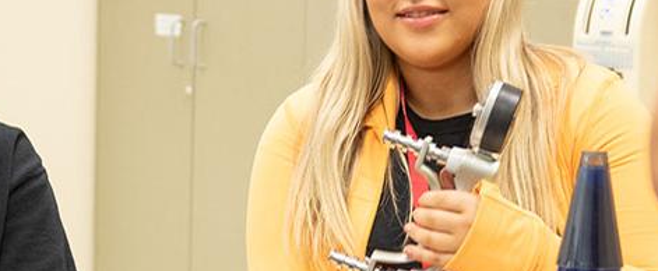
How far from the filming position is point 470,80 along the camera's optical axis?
6.42ft

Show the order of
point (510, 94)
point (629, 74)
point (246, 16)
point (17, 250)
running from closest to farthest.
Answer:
point (510, 94)
point (17, 250)
point (629, 74)
point (246, 16)

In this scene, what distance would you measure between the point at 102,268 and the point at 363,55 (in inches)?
115

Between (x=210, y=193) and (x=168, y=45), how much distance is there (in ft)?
1.64

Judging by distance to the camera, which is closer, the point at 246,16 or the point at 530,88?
the point at 530,88

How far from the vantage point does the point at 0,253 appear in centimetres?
187

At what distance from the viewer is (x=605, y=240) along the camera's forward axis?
1115 mm

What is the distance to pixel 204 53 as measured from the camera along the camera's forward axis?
14.1 feet

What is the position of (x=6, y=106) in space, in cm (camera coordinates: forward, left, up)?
(461, 111, 10)

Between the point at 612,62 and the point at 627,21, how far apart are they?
0.09 m

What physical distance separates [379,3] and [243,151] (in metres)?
2.34

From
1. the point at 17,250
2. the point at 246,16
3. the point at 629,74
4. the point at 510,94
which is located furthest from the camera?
the point at 246,16

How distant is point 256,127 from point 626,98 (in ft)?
7.72

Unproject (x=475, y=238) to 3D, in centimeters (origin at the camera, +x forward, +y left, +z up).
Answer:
(139, -15, -10)

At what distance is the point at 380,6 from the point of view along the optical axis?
1.92m

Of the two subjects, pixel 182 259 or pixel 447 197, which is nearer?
pixel 447 197

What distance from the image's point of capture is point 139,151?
4507 millimetres

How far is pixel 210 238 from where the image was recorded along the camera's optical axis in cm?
435

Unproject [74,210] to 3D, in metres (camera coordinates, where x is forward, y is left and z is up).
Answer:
(4.70, 0.89, -0.26)

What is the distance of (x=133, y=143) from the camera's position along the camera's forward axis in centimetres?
453

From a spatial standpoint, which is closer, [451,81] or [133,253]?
[451,81]

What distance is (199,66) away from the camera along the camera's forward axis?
4303 millimetres

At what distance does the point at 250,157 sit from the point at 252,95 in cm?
19
